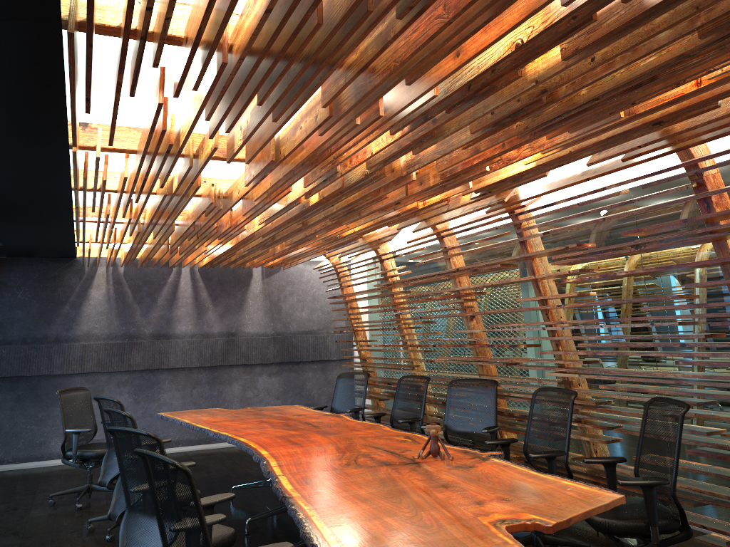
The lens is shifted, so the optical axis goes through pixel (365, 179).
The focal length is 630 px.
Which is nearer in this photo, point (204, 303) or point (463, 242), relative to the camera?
point (463, 242)

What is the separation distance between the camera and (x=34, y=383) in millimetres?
9384

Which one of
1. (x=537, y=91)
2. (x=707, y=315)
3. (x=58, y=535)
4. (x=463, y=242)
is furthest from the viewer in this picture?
(x=463, y=242)

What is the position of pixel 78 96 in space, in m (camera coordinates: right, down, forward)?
(-1.59, -0.46, 3.46)

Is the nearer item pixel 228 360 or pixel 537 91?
pixel 537 91

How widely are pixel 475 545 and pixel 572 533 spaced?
3.30 metres

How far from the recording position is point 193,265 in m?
10.3

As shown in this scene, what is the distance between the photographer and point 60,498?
720 centimetres

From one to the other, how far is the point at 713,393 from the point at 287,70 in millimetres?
3588

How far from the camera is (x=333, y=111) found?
11.9 ft

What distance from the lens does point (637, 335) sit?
466cm

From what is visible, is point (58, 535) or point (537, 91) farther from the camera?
point (58, 535)

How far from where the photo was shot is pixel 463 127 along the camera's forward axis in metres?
3.78

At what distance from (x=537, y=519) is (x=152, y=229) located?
514 cm

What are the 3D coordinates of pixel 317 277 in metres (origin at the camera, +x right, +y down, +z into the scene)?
(-0.88, 1.81, 11.57)

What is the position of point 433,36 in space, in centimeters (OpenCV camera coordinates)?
(28, -60, 261)

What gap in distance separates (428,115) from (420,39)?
0.95 m

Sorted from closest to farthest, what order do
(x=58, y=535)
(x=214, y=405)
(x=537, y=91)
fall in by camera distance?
(x=537, y=91) → (x=58, y=535) → (x=214, y=405)

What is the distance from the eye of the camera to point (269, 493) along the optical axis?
23.2ft

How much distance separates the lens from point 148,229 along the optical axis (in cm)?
721

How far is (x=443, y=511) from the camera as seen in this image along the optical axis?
3216mm

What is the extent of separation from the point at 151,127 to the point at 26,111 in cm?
75

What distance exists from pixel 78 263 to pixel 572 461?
7.86 metres
